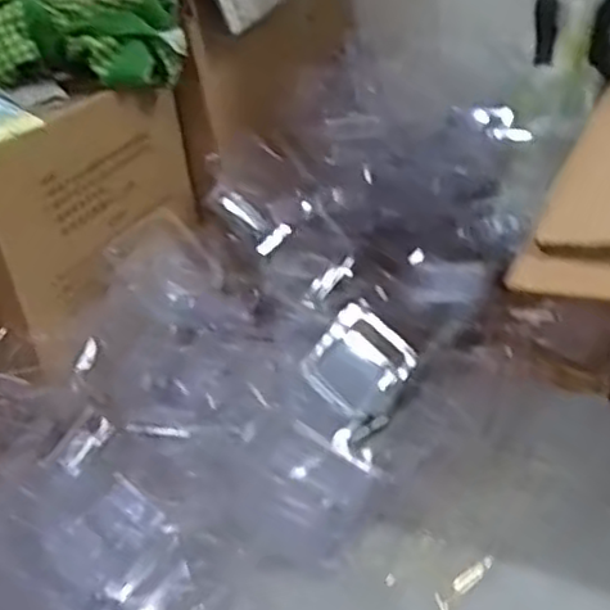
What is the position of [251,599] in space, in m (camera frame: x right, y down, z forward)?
(-0.035, 0.196, 0.564)

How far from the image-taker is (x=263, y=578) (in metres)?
0.58

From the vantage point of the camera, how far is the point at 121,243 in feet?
2.60

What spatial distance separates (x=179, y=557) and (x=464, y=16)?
79.4 centimetres

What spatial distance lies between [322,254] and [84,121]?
261mm

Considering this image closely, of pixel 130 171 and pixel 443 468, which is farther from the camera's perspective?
pixel 130 171

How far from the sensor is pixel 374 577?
584 millimetres

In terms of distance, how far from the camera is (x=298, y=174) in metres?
0.91

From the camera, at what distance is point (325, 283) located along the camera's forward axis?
81.2 centimetres

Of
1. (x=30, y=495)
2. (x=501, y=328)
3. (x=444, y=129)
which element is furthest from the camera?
(x=444, y=129)

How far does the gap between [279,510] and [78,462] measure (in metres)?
0.16

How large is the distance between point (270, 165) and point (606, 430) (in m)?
0.44

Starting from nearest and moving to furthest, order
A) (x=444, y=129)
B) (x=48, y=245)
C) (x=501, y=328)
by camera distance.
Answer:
1. (x=48, y=245)
2. (x=501, y=328)
3. (x=444, y=129)

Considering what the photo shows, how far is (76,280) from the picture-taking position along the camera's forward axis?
2.441ft

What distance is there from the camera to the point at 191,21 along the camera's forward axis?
83.0 centimetres

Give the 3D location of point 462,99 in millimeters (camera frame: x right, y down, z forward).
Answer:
(188, -244, 994)

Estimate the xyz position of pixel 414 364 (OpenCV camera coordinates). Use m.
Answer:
(0.099, 0.053, 0.757)

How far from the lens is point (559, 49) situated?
0.91 meters

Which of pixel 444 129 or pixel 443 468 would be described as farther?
pixel 444 129

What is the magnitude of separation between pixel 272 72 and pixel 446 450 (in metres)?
0.53

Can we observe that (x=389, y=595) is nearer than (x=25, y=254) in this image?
Yes

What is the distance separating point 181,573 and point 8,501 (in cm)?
14.5

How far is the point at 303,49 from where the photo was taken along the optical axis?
1042 mm
